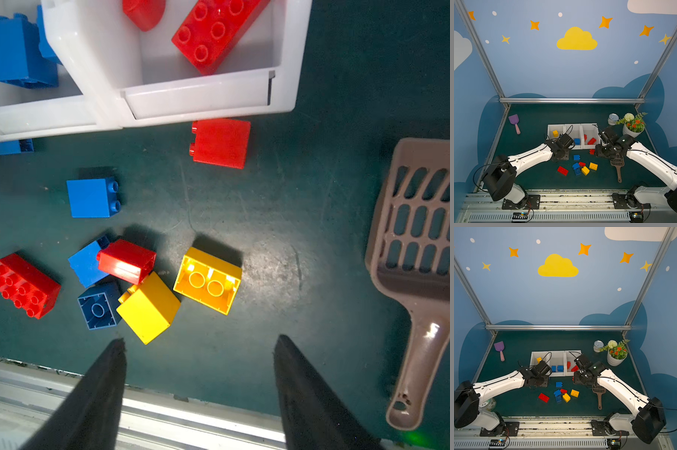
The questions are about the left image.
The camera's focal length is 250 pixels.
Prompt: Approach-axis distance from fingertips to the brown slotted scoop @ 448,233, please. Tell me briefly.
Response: 8.6 centimetres more.

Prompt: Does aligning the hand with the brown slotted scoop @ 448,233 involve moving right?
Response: yes

